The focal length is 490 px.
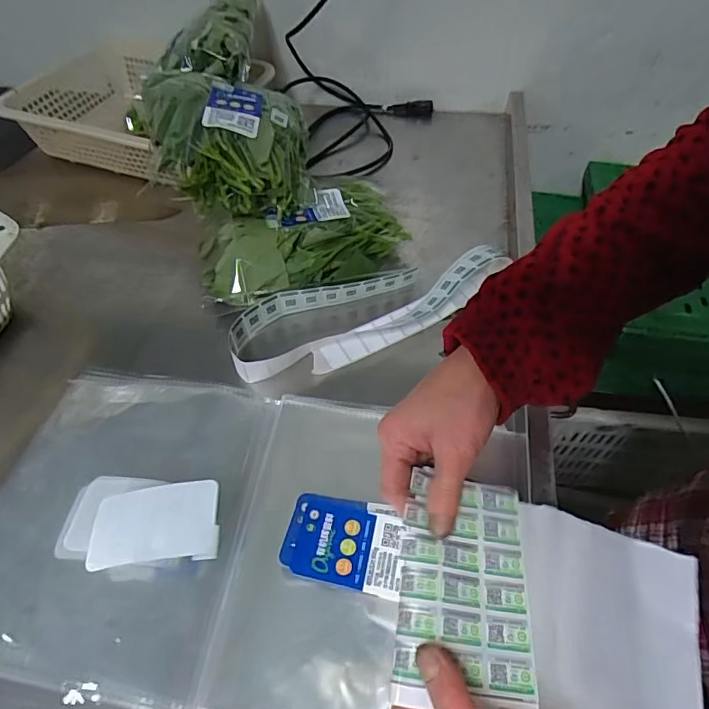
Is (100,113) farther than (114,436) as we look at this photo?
Yes

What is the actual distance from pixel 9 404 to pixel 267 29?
60.3 cm

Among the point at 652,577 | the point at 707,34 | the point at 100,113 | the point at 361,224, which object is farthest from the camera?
the point at 100,113

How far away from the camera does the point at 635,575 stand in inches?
12.89

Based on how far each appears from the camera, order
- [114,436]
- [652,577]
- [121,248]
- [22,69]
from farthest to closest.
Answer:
1. [22,69]
2. [121,248]
3. [114,436]
4. [652,577]

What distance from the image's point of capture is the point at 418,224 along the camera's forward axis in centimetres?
63.6

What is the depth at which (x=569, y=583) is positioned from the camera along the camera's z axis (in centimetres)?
31.9

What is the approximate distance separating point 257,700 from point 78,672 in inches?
5.17

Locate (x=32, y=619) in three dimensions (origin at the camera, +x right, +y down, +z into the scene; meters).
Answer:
(-0.243, 0.200, 0.367)

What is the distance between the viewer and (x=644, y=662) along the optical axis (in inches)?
11.97

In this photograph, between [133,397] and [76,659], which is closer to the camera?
[76,659]

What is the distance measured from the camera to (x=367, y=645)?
353 mm

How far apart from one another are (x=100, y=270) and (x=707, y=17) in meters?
0.885

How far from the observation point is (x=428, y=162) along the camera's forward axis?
0.723 meters

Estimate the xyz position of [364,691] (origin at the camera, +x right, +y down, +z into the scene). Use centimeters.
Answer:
(0.7, 23.3, 33.6)

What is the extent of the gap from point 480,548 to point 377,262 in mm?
370

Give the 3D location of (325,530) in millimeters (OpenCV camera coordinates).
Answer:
(-24, 144, 397)

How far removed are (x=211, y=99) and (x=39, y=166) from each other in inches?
14.89

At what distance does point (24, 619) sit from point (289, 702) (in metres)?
0.211

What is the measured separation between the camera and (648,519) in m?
0.525

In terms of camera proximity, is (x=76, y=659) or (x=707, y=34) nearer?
(x=76, y=659)

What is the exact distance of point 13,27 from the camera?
1339 millimetres

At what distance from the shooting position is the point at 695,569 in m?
0.326
